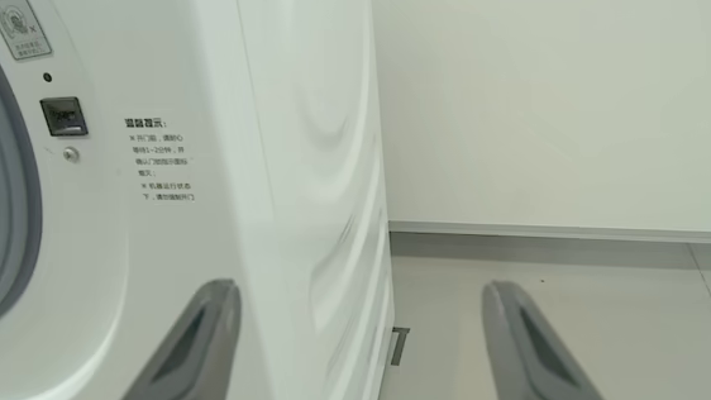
farther object (point x=304, y=80 | point x=553, y=53) - Point x=553, y=53
camera distance point x=424, y=248 minus point x=339, y=322 - 0.56 meters
straight-line distance the white panel at x=615, y=15 to point x=246, y=101 - 0.65 meters
depth at the white panel at x=615, y=15 - 0.83 meters
spatial distance point x=553, y=53 to point x=408, y=350 - 0.44 meters
